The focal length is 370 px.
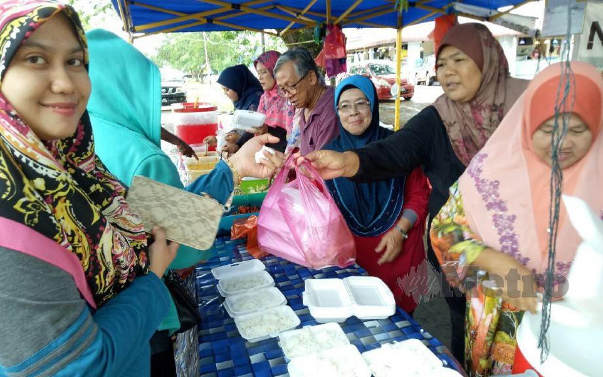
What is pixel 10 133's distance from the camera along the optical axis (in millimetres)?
632

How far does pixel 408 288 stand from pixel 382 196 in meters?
0.52

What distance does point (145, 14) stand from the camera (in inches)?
190

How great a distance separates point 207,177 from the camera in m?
1.44

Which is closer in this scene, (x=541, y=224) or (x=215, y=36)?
(x=541, y=224)

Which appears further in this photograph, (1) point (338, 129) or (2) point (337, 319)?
(1) point (338, 129)

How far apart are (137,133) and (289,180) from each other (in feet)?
2.68

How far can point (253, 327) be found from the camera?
47.7 inches

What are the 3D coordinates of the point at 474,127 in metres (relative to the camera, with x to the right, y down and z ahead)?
(0.75, -0.27, 1.62)

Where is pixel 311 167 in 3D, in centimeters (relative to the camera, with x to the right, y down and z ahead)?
(4, -9, 156)

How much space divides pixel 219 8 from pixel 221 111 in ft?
26.5

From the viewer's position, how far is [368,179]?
1.68 metres

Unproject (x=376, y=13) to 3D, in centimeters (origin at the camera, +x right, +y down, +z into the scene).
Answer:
(109, -256, 545)

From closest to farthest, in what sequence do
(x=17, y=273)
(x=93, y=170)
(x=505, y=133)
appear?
(x=17, y=273) → (x=93, y=170) → (x=505, y=133)

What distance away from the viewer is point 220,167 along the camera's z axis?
1.47 metres

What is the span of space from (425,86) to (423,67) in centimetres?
100

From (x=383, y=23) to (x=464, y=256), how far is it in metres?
5.82

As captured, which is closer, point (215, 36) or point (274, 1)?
point (274, 1)

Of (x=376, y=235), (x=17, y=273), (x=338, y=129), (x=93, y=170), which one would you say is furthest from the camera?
(x=338, y=129)

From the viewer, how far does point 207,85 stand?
80.1 feet

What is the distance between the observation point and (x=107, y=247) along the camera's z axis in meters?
0.77

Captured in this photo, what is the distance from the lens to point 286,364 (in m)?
1.06

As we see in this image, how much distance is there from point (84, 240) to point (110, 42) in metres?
0.82
